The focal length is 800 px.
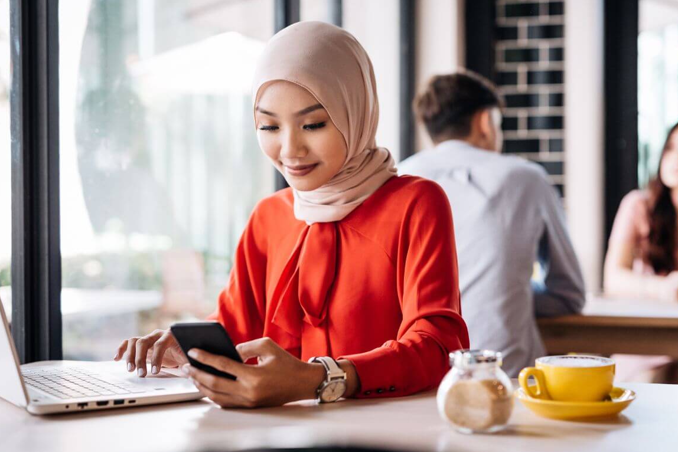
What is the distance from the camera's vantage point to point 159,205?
7.27 ft

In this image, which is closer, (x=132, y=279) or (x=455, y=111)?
(x=132, y=279)

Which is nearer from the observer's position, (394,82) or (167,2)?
(167,2)

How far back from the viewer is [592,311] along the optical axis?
98.4 inches

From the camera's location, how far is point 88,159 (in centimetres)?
182

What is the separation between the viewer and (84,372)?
124 centimetres

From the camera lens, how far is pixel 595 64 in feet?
13.0

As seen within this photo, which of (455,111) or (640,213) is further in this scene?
(640,213)

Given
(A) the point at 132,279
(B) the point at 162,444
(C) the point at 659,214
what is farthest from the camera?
(C) the point at 659,214

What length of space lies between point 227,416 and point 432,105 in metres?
1.71

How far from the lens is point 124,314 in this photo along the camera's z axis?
2072 millimetres

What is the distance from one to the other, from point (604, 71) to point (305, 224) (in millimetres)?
2986

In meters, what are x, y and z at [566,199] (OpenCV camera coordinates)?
(1.13, -0.13, 4.00)

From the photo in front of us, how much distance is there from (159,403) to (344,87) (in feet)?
1.95

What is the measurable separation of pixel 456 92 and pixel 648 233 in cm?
111

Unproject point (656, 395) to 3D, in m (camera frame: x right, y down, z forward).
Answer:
(0.44, 0.23, 1.11)

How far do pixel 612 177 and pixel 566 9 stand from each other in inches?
34.2

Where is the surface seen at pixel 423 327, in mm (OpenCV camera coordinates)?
(127, 154, 1215)

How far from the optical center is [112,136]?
76.6 inches

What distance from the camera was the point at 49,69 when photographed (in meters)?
1.61

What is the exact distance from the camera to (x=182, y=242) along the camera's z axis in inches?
93.7

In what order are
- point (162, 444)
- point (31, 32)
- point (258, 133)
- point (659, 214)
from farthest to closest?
point (659, 214) → point (31, 32) → point (258, 133) → point (162, 444)

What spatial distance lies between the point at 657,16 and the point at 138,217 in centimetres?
293
